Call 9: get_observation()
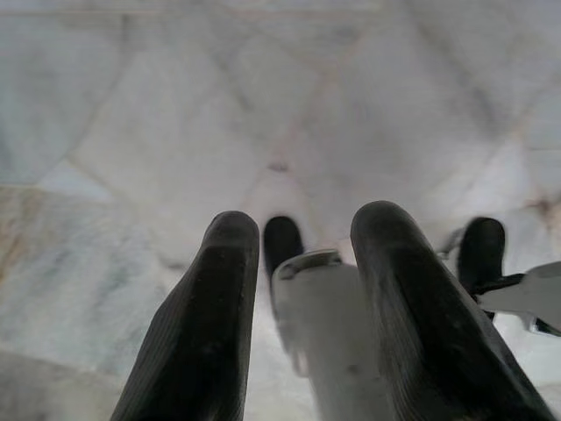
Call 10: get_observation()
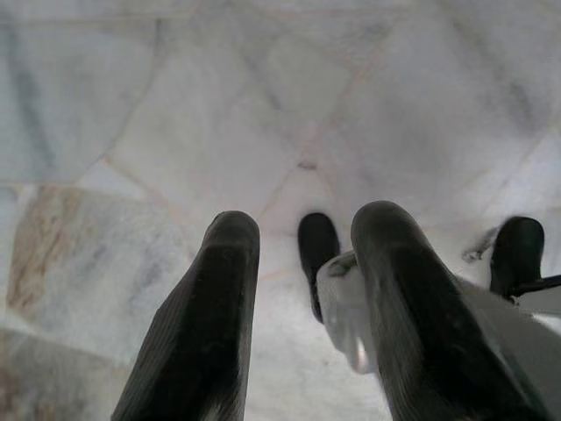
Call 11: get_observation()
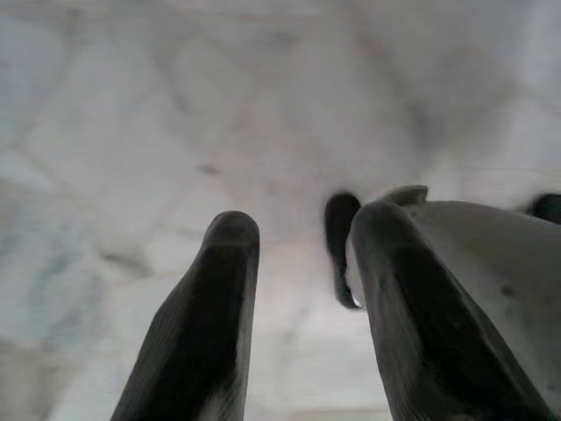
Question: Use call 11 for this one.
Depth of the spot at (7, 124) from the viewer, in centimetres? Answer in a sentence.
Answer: The scene depth at the spot at (7, 124) is 71.1 centimeters.

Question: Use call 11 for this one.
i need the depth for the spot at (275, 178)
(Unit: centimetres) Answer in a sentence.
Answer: The spot at (275, 178) lies at roughly 60.1 centimeters from the camera.

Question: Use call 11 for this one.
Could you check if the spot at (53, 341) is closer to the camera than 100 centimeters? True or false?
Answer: true

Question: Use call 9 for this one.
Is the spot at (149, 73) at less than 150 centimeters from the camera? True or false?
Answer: true

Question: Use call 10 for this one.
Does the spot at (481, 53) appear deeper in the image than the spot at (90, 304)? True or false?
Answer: false

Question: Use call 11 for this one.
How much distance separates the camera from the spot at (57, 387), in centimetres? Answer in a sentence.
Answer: The camera sees the spot at (57, 387) at a depth of 73.8 centimeters.

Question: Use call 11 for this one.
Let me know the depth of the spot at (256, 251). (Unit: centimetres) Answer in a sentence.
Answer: The range from the camera to the spot at (256, 251) is 9.0 centimeters.

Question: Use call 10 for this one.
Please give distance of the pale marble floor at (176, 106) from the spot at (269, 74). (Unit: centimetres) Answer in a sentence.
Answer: The Euclidean distance from the pale marble floor at (176, 106) to the spot at (269, 74) measures 18.2 centimeters.

